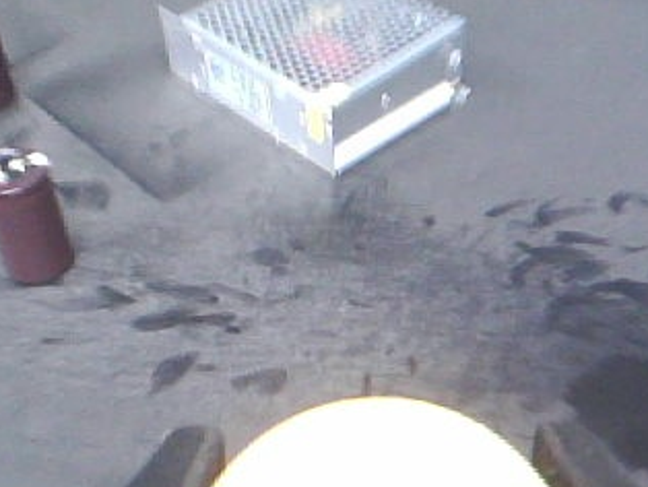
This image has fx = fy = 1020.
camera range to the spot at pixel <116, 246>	45.5 cm
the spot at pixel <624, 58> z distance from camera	56.0 cm
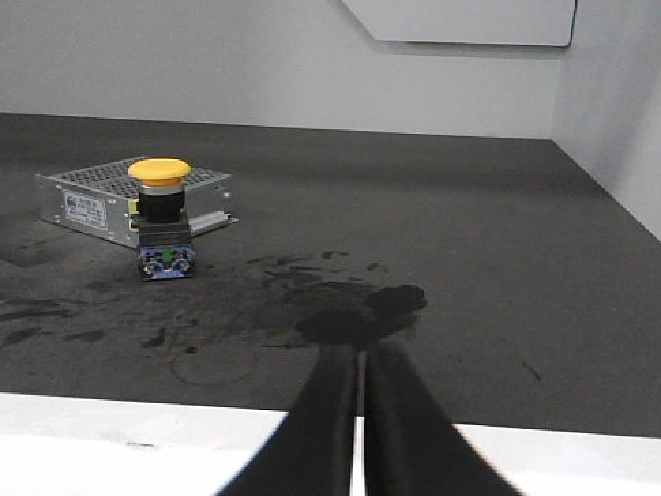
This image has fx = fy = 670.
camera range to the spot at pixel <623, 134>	65.2 cm
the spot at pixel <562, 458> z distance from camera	25.7 cm
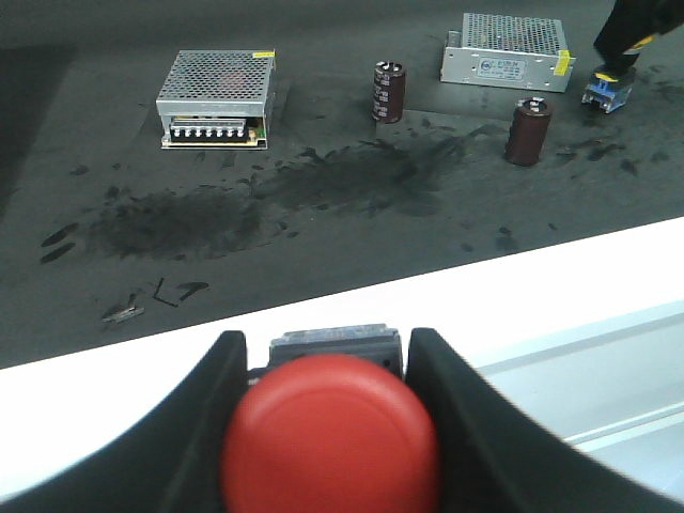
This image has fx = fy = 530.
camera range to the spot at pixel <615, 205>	42.5 cm
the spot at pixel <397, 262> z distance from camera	37.9 cm
